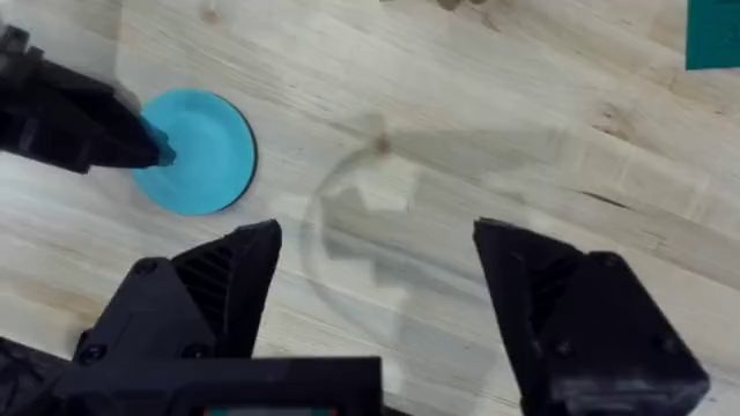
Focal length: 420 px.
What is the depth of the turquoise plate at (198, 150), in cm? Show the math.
Actual size: about 11.4 cm
Opposite edges: (188, 213), (205, 91)
Size in the image = sqrt((205 - 188)^2 + (213 - 91)^2) = 123 px
Distance from the camera = focal length * actual size / size in the image = 420 * 11.4 / 123 = 38.9 cm
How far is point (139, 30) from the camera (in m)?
0.38
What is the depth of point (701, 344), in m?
0.43
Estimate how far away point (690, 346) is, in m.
0.43
